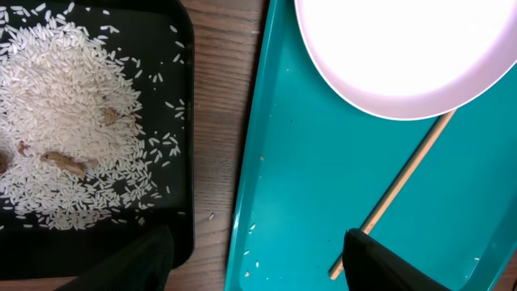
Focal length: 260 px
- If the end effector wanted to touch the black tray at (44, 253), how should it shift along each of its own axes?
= left: 16.2 centimeters / down: 8.7 centimeters / forward: 6.9 centimeters
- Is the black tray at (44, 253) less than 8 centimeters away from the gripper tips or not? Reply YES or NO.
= NO
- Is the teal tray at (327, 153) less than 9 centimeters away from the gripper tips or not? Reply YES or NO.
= NO
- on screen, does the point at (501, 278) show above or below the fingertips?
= below
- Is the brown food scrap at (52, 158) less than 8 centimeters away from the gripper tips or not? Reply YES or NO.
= NO
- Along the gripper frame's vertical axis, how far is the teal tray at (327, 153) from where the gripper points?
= down: 3.0 centimeters
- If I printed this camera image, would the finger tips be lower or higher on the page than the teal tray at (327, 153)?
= lower
